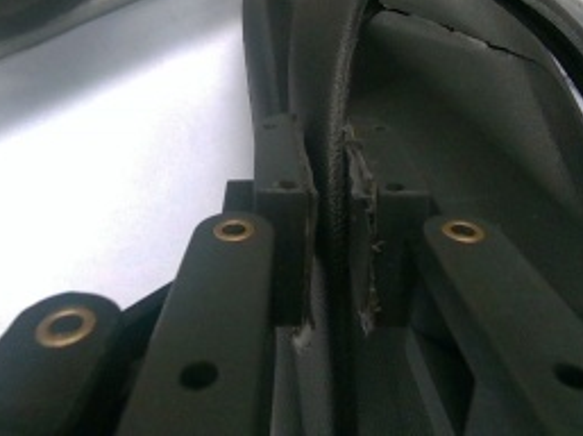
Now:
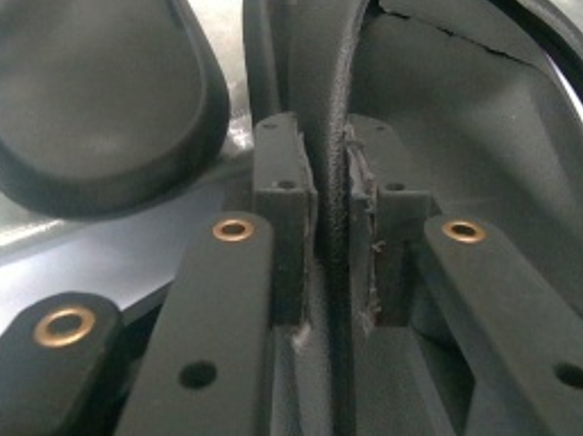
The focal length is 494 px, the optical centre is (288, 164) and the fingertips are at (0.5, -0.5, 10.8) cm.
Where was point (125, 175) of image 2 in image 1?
out of view
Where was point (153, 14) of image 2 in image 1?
out of view
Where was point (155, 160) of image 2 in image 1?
out of view
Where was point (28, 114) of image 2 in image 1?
out of view
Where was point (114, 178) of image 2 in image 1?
out of view
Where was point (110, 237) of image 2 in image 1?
[16, 68]
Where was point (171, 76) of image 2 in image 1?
out of view
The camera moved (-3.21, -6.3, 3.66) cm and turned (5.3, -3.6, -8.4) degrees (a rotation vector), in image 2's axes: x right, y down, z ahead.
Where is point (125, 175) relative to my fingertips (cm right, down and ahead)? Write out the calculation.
In image 1: out of view, so can't triangulate
Estimated depth ≈ 15.2 cm
Right of the camera = (x - centre x) · depth / focal length = (125 - 288) · 15.2 / 494 = -5.0 cm
Down from the camera = (y - centre y) · depth / focal length = (175 - 164) · 15.2 / 494 = 0.3 cm
From the fingertips = (right, down, depth) - fingertips = (-5.0, 0.3, 15.2) - (0.5, -0.5, 10.8) = (-5.5, 0.8, 4.4) cm
If I closed now, would that point be between the fingertips? no
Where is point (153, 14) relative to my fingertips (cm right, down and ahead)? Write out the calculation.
In image 1: out of view, so can't triangulate
Estimated depth ≈ 20.2 cm
Right of the camera = (x - centre x) · depth / focal length = (153 - 288) · 20.2 / 494 = -5.5 cm
Down from the camera = (y - centre y) · depth / focal length = (14 - 164) · 20.2 / 494 = -6.1 cm
From the fingertips = (right, down, depth) - fingertips = (-5.5, -6.1, 20.2) - (0.5, -0.5, 10.8) = (-6.0, -5.6, 9.4) cm
If I closed now, would that point be between the fingertips? no
